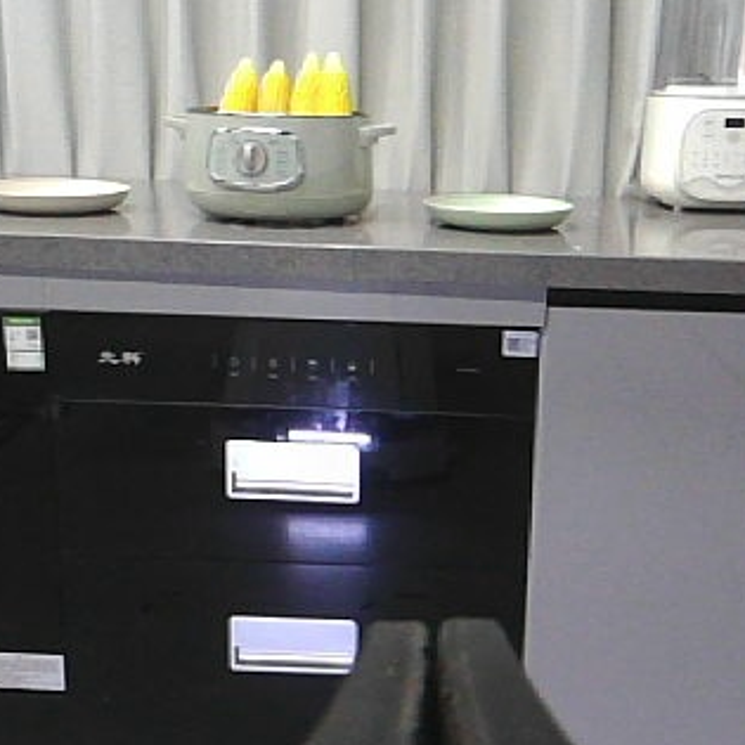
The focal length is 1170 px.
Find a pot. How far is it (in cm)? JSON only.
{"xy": [256, 166], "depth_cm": 142.5}
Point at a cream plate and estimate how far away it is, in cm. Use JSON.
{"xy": [20, 192], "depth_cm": 152.6}
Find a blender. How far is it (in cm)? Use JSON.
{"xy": [713, 114], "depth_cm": 170.4}
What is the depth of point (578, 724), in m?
1.54
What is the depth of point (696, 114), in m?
1.71
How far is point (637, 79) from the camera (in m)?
1.88
